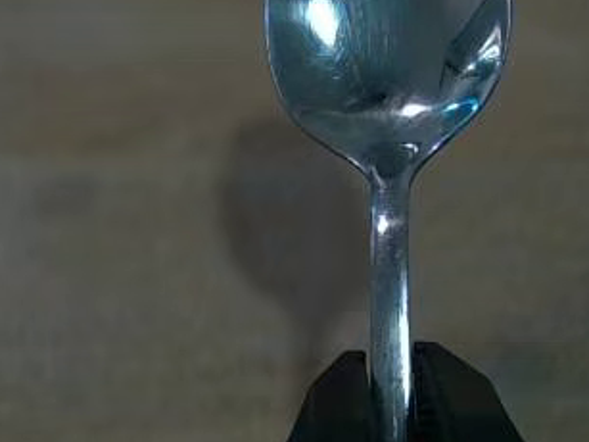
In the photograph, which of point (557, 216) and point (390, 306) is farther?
point (557, 216)

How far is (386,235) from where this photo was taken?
11.0cm

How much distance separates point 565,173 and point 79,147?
10.9 cm

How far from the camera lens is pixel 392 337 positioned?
97mm

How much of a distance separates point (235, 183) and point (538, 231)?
0.066 m

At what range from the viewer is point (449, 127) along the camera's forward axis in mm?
119

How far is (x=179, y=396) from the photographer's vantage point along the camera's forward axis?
0.138m

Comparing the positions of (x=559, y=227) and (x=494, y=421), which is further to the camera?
(x=559, y=227)

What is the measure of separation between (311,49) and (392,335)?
4.9 cm

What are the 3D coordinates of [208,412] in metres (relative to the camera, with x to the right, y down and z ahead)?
(-0.015, 0.034, 0.137)

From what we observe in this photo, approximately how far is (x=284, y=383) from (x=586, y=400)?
0.188 ft

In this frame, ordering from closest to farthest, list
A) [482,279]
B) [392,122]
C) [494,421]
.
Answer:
[494,421] < [392,122] < [482,279]

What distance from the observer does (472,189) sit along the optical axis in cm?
17.1

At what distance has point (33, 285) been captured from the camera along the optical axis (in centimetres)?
14.8

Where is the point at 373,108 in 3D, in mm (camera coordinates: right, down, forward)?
(12, -17, 119)

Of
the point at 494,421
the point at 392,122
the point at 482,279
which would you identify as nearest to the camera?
the point at 494,421

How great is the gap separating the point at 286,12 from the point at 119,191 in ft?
0.192

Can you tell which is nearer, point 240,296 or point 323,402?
point 323,402

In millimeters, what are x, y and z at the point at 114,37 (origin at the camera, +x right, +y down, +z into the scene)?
(-43, -44, 191)

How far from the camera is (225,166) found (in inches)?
6.76

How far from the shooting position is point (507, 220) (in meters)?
0.167

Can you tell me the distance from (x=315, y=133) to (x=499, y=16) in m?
0.035

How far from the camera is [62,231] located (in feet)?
0.511
